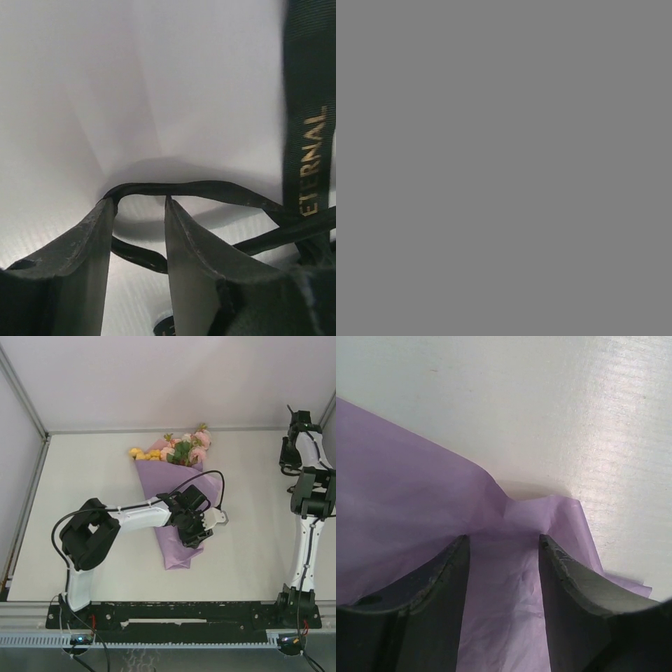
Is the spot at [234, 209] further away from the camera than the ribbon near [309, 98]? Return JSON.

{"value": true}

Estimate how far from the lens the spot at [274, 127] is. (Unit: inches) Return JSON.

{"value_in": 5.7}

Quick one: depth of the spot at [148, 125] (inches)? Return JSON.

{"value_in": 5.3}

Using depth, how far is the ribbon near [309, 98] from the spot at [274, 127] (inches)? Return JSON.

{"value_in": 0.8}

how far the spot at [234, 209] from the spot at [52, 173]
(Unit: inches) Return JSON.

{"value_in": 3.8}

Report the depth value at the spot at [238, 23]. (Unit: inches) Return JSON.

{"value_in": 4.8}

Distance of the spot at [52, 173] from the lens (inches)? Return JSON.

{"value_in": 5.5}

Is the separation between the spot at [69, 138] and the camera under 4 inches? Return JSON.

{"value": false}

